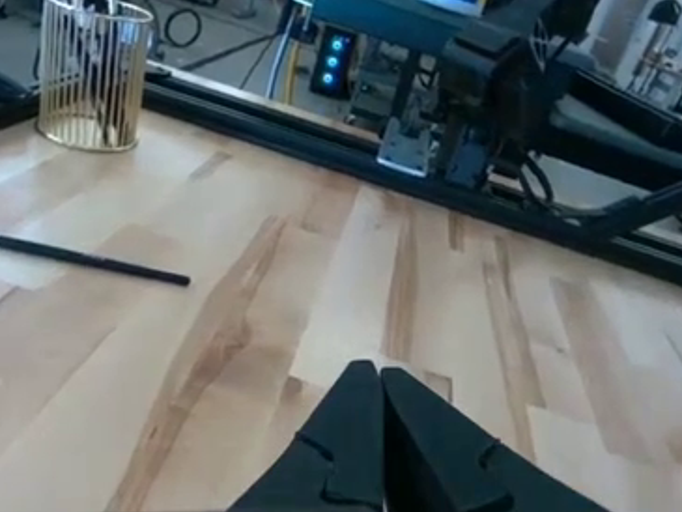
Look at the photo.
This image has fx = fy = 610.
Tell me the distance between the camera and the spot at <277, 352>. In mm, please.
316
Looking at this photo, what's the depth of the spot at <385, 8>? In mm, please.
838
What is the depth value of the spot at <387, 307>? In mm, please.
392
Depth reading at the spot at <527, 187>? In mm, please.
615
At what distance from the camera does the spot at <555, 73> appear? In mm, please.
844
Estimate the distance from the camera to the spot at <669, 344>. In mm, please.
465
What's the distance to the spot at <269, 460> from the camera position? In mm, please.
250
